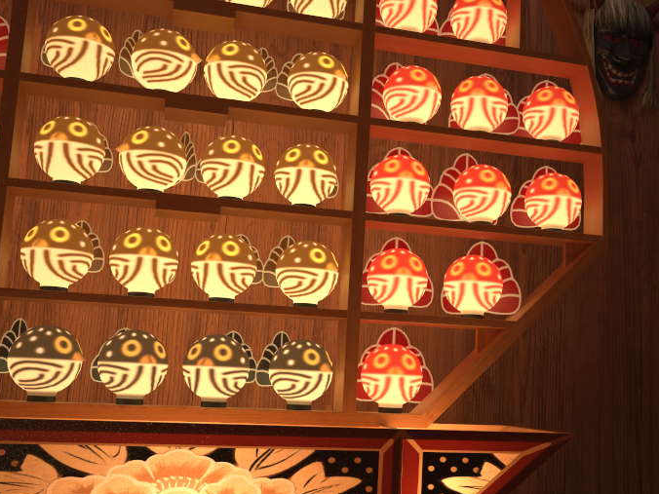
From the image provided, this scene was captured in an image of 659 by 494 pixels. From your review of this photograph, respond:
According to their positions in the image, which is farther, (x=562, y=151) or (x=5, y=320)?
(x=5, y=320)

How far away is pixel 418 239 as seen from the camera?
2.59 metres

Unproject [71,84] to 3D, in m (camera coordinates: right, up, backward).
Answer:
(-0.53, 0.34, -1.85)

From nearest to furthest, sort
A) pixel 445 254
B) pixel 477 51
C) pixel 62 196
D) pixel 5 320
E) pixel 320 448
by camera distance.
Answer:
pixel 320 448
pixel 62 196
pixel 477 51
pixel 5 320
pixel 445 254

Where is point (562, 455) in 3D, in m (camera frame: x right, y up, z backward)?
(0.71, -0.64, -2.57)

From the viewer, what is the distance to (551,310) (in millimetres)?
2636

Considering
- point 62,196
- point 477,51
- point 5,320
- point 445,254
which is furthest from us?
point 445,254

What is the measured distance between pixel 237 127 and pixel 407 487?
4.08ft

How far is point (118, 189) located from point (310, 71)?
49cm

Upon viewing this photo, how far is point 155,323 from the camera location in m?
2.42

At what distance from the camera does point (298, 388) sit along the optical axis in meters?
1.84

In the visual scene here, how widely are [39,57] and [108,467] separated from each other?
1.31 metres

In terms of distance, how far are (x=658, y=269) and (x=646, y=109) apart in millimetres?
534

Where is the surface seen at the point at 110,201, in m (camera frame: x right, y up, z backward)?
(-0.46, 0.10, -1.88)

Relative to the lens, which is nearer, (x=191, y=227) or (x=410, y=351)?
(x=410, y=351)

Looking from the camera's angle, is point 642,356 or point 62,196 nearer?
point 62,196

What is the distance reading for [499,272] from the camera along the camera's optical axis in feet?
6.50

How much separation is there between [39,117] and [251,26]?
759 millimetres

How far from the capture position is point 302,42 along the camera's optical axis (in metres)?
2.62

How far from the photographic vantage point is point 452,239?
2.61 metres

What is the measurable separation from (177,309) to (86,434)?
337 mm

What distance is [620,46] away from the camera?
9.03 feet

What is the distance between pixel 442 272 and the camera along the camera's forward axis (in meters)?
2.59
